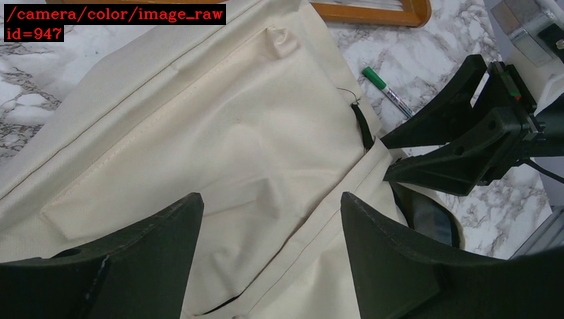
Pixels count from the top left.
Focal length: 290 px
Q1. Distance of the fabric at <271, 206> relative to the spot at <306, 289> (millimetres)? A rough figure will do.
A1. 98

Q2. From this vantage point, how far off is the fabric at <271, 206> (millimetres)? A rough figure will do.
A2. 242

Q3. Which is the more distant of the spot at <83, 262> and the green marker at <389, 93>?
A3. green marker at <389, 93>

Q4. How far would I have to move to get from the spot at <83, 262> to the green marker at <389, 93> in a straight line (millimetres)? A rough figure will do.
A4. 435

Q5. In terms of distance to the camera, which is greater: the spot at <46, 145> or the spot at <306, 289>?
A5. spot at <306, 289>

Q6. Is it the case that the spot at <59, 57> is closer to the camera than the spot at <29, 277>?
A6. no

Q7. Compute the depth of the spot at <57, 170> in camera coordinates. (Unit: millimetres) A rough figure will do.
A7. 188

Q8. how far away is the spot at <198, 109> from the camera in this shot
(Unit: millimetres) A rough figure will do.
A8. 224

